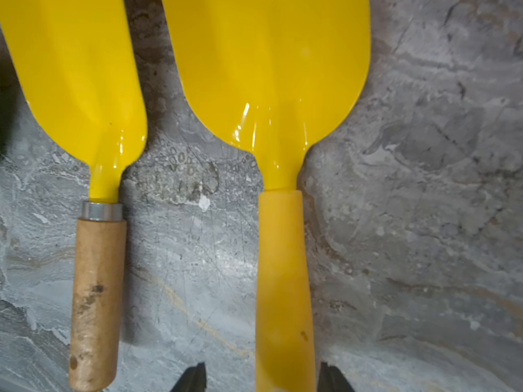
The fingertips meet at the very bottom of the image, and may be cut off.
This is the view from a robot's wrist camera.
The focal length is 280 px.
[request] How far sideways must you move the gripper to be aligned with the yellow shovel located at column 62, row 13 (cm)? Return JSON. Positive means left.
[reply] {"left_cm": 9.1}
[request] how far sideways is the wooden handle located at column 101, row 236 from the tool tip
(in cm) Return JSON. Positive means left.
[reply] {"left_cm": 7.9}
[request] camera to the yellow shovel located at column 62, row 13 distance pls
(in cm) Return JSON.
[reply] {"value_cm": 12.6}
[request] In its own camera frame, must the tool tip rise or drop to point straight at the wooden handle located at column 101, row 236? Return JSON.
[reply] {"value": "up"}
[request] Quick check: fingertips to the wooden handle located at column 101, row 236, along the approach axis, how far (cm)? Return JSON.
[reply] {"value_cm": 5.5}
